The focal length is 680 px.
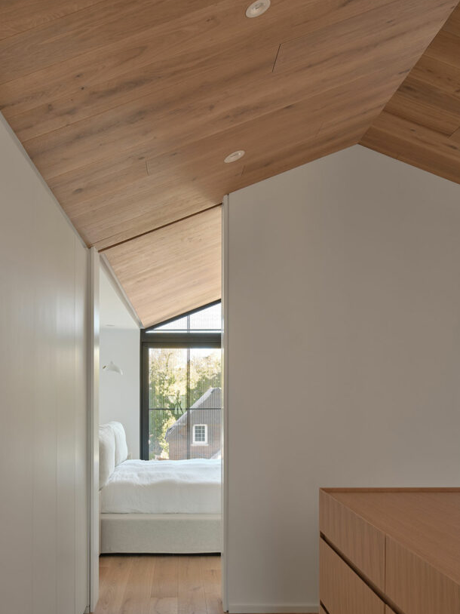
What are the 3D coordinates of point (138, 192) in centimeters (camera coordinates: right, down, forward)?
(-46, -57, 341)

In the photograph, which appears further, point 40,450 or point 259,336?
point 259,336

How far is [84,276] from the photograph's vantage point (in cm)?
397

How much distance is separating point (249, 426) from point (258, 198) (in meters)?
1.44

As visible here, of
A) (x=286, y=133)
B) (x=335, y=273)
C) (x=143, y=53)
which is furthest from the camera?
(x=335, y=273)

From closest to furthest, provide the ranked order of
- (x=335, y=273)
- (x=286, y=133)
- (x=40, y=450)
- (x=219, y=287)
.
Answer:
(x=40, y=450)
(x=286, y=133)
(x=335, y=273)
(x=219, y=287)

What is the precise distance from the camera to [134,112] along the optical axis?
2.46 m

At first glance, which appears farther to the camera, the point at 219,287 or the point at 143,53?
the point at 219,287

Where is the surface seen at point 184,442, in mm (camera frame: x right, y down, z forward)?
(-642, 1907, 9528)

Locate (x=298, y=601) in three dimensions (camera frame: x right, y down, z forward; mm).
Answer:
(418, 1805, 4116)

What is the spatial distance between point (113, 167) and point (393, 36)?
129 cm

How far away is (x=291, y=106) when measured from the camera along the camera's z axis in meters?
3.24

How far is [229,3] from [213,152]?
135cm

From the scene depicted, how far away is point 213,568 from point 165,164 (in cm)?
338

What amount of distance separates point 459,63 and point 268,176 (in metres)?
1.54

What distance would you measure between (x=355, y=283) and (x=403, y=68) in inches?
58.2

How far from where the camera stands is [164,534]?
561cm

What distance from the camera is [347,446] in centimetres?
420

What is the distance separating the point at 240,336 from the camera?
4270 mm

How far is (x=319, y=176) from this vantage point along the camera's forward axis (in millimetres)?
4398

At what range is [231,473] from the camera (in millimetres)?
4179

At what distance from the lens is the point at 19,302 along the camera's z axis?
7.38 ft

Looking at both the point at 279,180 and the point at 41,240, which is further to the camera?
the point at 279,180
